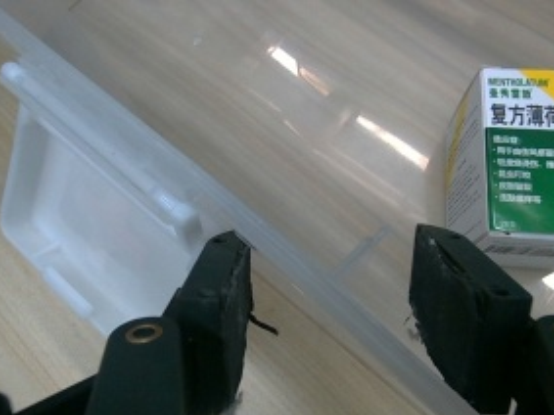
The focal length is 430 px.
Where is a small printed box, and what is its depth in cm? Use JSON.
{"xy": [539, 181], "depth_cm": 13.5}
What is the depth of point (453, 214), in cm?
17.0
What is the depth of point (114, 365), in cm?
6.0
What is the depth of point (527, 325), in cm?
7.2
